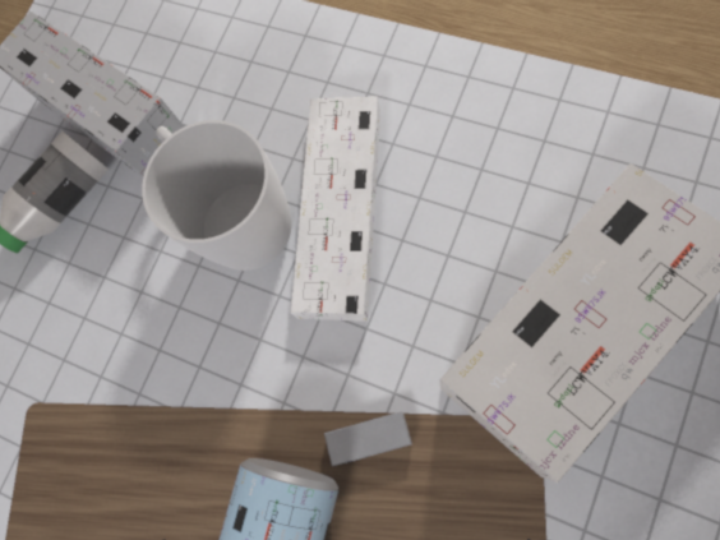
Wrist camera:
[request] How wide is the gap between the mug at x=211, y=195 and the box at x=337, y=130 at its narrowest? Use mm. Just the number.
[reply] 10
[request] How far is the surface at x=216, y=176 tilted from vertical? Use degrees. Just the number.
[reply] 7
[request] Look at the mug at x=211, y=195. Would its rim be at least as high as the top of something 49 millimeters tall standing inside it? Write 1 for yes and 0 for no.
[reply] 1
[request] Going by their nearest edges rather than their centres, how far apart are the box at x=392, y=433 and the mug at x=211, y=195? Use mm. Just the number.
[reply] 152
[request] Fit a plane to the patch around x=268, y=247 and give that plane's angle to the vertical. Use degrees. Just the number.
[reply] 7
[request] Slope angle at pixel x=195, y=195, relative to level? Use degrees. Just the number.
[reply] 83
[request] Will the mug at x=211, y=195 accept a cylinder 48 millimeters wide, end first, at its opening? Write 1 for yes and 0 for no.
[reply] 1
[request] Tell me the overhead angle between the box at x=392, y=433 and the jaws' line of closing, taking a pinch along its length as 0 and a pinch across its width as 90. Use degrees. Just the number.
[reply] 15
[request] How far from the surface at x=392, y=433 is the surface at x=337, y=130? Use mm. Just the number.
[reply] 260
